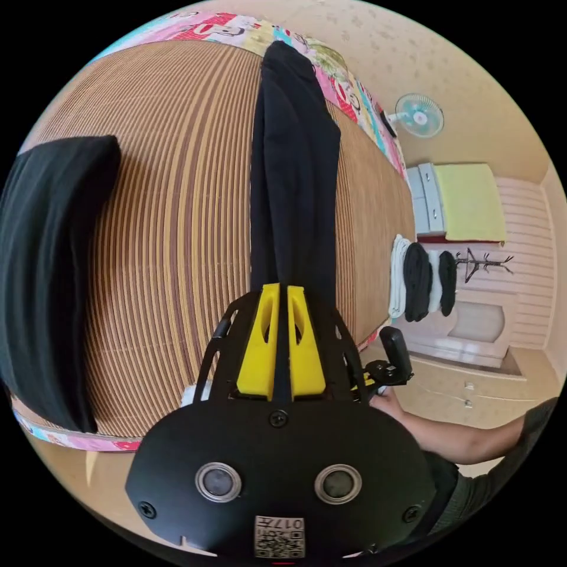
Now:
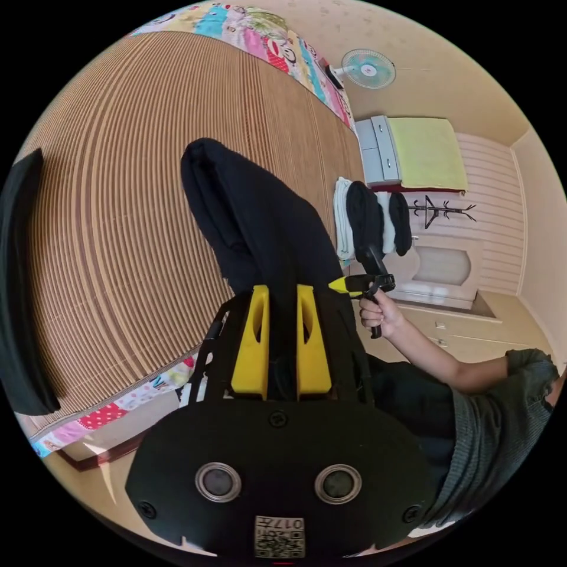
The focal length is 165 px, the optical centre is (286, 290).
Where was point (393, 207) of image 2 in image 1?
[442, 267]
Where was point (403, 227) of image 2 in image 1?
[450, 287]
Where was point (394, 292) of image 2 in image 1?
[428, 347]
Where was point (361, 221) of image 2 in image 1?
[415, 281]
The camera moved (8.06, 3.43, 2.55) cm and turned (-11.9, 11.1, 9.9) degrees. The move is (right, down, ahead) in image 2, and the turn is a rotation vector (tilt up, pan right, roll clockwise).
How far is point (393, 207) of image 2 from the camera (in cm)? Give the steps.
Match in image 1: (442, 267)
Lens distortion: too large to triangulate
Estimated depth ≈ 58.3 cm
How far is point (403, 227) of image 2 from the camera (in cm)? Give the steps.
Match in image 1: (450, 287)
Lens distortion: too large to triangulate
Estimated depth ≈ 60.7 cm
